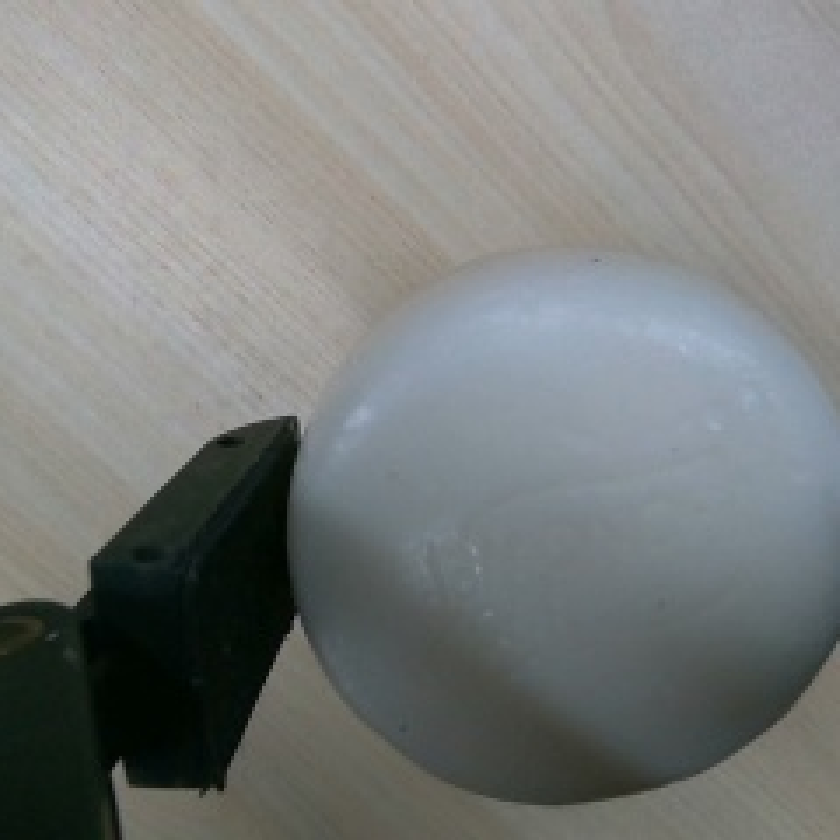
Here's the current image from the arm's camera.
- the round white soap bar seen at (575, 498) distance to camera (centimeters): 7
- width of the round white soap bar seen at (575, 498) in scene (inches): 2
